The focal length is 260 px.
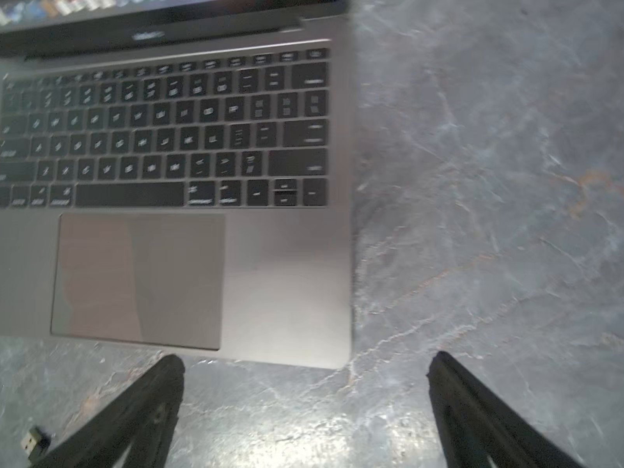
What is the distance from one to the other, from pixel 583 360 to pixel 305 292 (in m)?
0.16

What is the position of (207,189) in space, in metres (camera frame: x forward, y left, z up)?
(0.189, 0.077, 0.031)

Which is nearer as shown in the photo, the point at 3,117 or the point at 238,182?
the point at 238,182

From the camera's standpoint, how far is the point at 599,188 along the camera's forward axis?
0.518ft

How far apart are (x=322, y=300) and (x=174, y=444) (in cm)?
14.2

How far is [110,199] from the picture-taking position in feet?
0.66

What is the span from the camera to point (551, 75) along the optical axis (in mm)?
165

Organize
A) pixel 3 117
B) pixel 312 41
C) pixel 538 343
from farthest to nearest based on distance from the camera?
1. pixel 3 117
2. pixel 312 41
3. pixel 538 343

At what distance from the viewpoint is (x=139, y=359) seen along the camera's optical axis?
7.53 inches

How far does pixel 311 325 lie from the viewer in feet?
0.58

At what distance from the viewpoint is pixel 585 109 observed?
161 mm

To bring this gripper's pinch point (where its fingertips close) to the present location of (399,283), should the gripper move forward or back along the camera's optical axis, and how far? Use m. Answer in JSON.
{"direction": "forward", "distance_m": 0.074}

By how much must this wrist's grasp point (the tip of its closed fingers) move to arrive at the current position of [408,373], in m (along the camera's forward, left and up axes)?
(0.070, -0.062, -0.032)

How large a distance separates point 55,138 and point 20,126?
0.118 ft

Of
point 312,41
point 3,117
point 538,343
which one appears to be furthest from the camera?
point 3,117

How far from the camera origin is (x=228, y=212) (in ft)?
0.62

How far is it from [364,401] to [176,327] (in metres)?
0.14

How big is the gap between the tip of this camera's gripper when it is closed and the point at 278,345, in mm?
87

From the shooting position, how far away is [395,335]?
0.17 meters

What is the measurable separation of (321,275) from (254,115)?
0.381 ft

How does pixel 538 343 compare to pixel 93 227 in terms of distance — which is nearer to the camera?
pixel 538 343

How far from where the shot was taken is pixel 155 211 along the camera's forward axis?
198 millimetres

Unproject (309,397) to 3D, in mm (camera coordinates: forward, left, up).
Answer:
(173, 2, -99)

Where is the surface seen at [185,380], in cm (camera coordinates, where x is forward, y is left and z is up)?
(18.6, 9.0, -9.7)

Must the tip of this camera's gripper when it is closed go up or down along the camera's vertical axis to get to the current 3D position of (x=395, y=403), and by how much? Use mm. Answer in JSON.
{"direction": "down", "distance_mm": 49}

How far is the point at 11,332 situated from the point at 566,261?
392 mm

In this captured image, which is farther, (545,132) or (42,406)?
(42,406)
